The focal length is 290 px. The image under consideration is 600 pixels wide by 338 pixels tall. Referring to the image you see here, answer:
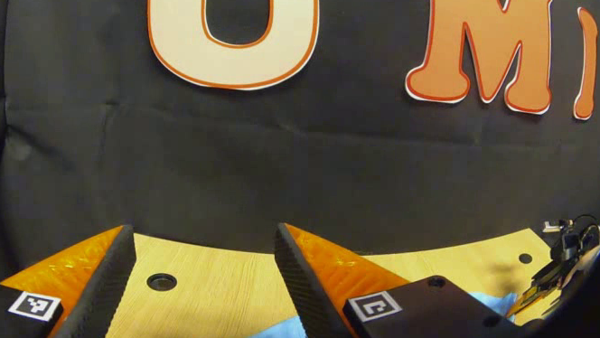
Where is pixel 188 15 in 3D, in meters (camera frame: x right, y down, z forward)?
(-0.170, -0.284, 0.383)

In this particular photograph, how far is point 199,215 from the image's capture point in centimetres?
56.0

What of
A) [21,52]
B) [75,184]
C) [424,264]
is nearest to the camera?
[21,52]

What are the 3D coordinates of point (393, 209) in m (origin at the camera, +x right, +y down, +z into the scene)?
(0.187, 0.093, 0.547)

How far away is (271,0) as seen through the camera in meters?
0.366

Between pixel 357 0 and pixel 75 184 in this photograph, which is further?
pixel 75 184

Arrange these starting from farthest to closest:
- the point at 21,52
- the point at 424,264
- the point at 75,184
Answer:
the point at 424,264, the point at 75,184, the point at 21,52

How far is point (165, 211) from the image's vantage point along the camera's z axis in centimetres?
55.4

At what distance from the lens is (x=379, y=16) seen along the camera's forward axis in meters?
0.373

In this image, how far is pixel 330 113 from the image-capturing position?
45.2 cm

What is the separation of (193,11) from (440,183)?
1.864 feet

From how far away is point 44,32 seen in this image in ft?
0.999

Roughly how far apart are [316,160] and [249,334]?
1.135 ft

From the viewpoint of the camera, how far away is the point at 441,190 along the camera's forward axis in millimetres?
529

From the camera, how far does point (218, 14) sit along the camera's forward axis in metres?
0.382

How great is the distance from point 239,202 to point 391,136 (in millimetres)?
308

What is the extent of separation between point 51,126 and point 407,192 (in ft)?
2.255

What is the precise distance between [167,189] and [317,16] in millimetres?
452

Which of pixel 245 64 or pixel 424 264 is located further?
pixel 424 264

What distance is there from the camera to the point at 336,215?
0.556 meters

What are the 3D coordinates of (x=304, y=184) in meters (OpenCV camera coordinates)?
(0.008, 0.032, 0.520)

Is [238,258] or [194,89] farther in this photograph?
[238,258]

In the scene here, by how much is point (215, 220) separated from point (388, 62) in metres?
0.457
